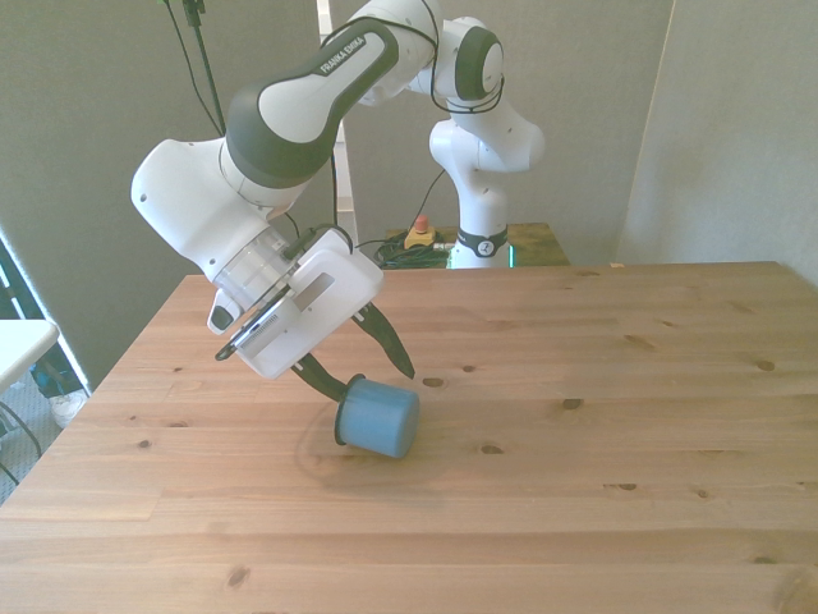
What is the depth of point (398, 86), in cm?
80.8
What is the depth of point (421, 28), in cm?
67.2
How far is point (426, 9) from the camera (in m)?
0.68
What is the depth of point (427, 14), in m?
0.69
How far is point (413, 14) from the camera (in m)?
0.66
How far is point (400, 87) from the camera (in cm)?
80.9
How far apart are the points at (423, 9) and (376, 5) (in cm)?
8.1
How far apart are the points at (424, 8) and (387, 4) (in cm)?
7.0
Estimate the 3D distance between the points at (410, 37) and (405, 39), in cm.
1.2
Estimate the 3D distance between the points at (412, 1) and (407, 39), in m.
0.06
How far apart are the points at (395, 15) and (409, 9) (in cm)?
3.1
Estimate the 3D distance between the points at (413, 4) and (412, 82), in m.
0.13
